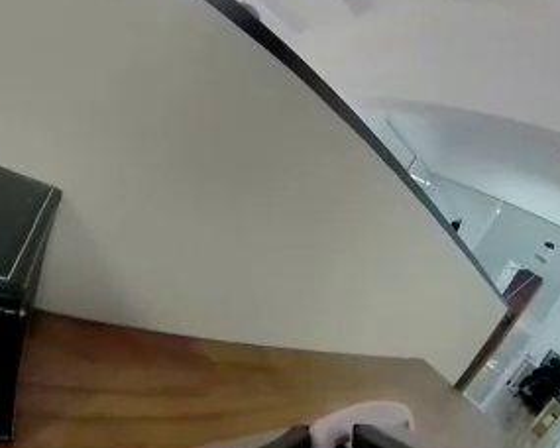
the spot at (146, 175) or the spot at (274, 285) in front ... spot at (146, 175)
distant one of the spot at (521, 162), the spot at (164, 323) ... spot at (521, 162)
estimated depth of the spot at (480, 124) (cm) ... 215
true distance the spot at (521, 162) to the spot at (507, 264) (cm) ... 128
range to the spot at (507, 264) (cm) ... 299
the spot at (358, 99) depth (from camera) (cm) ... 318
